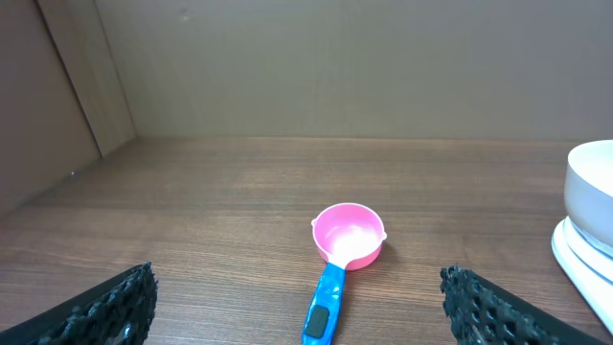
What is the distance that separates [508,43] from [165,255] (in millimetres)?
594

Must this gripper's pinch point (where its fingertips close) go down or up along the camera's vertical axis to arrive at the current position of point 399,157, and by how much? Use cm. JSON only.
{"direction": "up", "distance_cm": 6.1}

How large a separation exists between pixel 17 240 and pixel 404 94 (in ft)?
2.024

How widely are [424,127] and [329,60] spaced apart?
0.220 meters

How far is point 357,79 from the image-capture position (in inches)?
22.24

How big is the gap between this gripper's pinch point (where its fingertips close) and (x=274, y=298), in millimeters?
219

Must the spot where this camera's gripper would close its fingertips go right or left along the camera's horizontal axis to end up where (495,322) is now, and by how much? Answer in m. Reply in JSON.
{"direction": "right", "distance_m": 0.046}

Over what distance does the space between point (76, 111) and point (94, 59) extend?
4.33 inches

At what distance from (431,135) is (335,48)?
0.244 m

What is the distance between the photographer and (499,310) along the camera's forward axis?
0.239 ft

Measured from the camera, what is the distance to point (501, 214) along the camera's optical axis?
385mm

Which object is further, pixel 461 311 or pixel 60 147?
pixel 60 147

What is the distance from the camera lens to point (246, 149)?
1.948ft

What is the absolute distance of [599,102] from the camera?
0.519 metres

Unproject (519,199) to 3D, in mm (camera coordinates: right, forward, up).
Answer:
(282, 409, -35)

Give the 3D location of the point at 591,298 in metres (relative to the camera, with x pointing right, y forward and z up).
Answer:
(0.240, 0.260, -0.106)

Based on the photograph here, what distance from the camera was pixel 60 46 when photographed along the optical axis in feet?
1.701

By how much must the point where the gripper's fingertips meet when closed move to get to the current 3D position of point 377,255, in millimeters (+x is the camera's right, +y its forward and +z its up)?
(72, 218, -49)

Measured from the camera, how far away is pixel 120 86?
64.0 cm

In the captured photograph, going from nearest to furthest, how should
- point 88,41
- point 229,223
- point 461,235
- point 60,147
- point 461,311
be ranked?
1. point 461,311
2. point 461,235
3. point 229,223
4. point 60,147
5. point 88,41

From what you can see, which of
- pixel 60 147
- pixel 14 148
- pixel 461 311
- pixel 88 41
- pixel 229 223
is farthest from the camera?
pixel 88 41

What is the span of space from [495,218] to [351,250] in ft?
0.629

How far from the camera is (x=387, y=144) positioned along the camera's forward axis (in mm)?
582

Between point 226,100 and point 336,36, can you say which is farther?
point 226,100

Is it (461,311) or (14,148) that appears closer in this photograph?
(461,311)

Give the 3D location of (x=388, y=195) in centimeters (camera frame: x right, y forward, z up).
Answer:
(11.4, 43.6, -3.0)

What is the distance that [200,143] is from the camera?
2.080 ft
